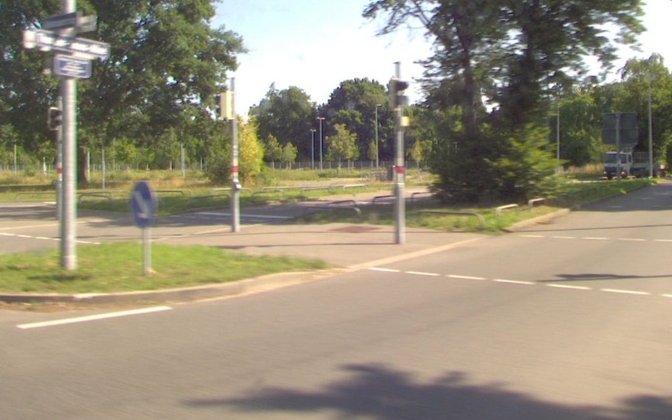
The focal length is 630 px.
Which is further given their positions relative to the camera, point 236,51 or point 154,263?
point 236,51

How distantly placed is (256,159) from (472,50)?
68.3 feet

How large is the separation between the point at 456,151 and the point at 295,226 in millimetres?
6822

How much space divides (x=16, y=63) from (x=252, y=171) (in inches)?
581

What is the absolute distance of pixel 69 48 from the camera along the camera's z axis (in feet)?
27.0

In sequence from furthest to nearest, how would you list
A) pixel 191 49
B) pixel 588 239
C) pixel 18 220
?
pixel 191 49
pixel 18 220
pixel 588 239

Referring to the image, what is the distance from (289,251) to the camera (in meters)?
11.3

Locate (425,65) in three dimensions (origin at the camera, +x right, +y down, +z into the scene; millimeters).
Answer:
(3171, -4927, 21893)

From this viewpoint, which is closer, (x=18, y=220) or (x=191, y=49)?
(x=18, y=220)

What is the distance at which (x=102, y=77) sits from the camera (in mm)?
40130

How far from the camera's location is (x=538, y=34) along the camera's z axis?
21.4 meters

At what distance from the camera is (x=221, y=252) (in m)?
10.5

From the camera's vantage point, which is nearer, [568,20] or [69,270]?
[69,270]

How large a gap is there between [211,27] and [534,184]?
88.2 feet

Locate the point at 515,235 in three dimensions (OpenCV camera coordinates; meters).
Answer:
(4.08, 0.55, 14.22)

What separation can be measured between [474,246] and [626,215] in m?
9.47

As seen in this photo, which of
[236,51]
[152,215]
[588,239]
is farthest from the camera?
[236,51]

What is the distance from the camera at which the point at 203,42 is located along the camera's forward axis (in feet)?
144

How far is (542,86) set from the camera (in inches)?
808

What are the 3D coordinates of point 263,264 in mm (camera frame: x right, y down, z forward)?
(-1021, 744, 9132)

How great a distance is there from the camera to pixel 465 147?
816 inches

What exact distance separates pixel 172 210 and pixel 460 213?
959 cm

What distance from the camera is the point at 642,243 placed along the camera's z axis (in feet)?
39.8
